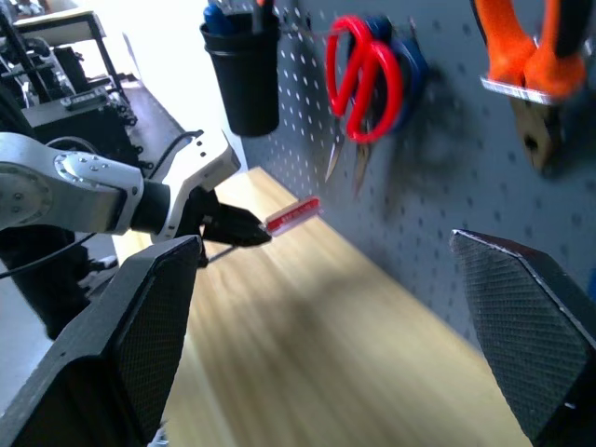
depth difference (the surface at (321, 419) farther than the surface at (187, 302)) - 0.237 m
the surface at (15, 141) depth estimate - 0.273 m
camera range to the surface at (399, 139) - 0.333 m
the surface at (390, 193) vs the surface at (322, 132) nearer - the surface at (390, 193)
